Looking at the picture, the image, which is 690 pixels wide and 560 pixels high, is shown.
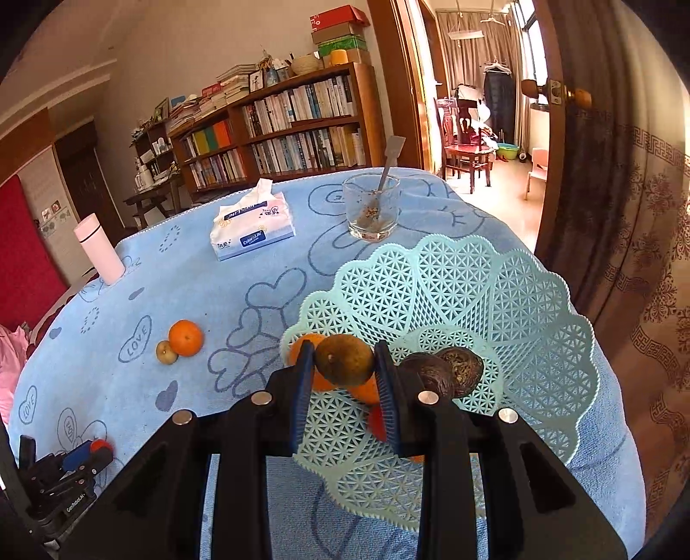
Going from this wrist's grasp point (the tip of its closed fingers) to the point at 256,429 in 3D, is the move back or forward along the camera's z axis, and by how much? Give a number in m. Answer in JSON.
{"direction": "back", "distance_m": 0.066}

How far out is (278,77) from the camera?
1.06m

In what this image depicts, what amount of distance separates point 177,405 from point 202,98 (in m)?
1.84

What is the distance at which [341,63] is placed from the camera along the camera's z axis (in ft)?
2.84

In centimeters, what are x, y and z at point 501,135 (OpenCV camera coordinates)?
(257.6, -235.6, 321.6)

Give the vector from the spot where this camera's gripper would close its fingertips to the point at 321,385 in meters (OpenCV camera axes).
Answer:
(-0.015, 0.031, 0.036)

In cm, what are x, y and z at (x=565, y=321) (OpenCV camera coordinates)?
(15.5, 2.7, 13.3)

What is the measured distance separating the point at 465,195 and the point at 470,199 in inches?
4.89

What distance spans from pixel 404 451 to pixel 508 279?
17.7 centimetres

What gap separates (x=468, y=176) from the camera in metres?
2.56

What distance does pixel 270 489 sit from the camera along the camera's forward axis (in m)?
0.14

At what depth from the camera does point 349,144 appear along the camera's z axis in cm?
115.1

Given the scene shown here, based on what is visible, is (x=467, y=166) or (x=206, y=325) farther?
(x=467, y=166)

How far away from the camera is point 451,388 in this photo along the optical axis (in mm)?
144

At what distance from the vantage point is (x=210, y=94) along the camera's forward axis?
1.19m

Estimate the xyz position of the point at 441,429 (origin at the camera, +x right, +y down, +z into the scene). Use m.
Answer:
(0.028, 0.041, 0.062)

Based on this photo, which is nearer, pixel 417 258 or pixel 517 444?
pixel 517 444

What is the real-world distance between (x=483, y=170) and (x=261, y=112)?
249.1cm

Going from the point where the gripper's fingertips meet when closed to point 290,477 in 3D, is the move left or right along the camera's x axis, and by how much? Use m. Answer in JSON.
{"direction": "left", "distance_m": 0.037}

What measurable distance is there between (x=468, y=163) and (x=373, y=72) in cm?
184.9

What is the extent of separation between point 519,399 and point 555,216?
22.69 inches

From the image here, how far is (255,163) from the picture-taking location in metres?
1.50

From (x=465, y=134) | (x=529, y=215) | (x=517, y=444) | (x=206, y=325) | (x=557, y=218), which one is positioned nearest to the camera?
(x=517, y=444)

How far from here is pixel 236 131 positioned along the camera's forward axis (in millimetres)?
1338

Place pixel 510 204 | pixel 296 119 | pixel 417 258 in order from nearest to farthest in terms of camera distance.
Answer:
pixel 417 258
pixel 296 119
pixel 510 204

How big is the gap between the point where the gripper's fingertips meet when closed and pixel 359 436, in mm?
76

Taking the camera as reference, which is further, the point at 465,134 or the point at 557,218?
the point at 465,134
